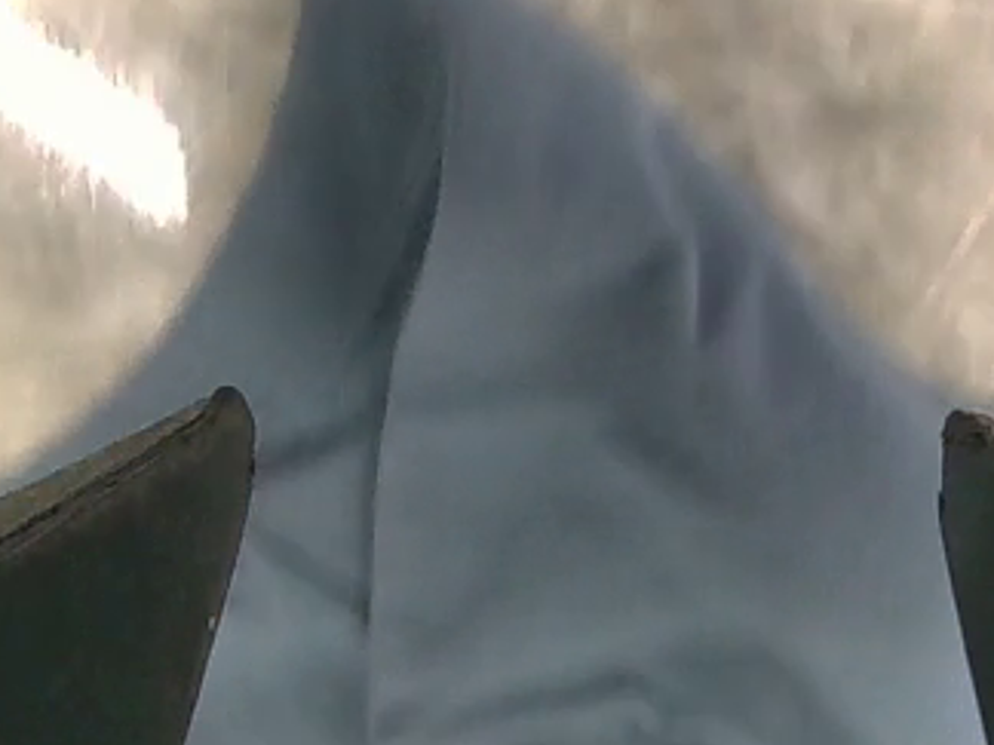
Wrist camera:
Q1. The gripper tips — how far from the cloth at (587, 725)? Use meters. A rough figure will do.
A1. 0.12

